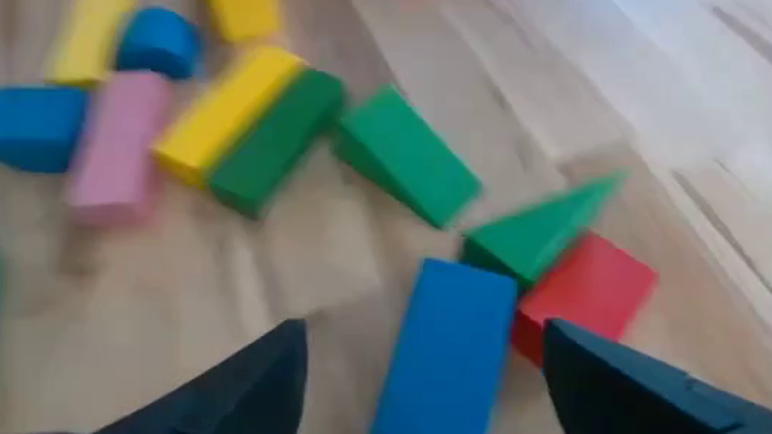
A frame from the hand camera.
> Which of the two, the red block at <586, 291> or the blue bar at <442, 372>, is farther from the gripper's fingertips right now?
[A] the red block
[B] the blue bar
A
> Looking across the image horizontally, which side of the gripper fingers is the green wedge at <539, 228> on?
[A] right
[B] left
A
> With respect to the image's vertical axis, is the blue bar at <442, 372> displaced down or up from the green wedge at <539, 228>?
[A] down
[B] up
A
